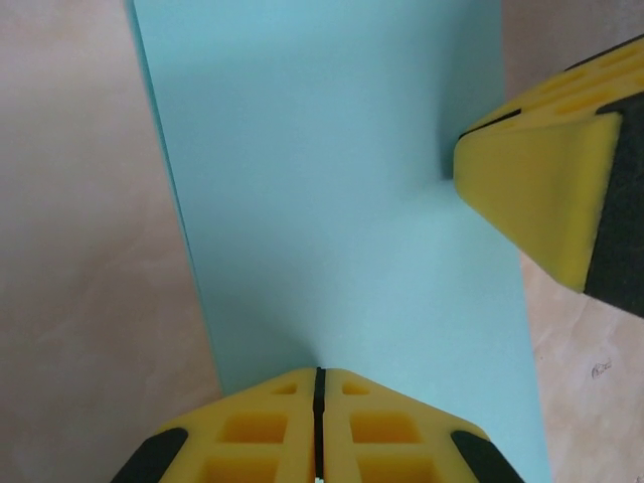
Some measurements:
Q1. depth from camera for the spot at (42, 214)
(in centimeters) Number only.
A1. 6.7

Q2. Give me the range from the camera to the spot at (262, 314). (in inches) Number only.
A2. 3.4

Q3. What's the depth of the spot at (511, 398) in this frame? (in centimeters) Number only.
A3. 13.0

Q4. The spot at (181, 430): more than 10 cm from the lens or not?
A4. no

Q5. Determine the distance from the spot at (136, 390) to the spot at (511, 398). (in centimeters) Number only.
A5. 11.5

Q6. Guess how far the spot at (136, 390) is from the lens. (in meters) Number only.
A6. 0.076

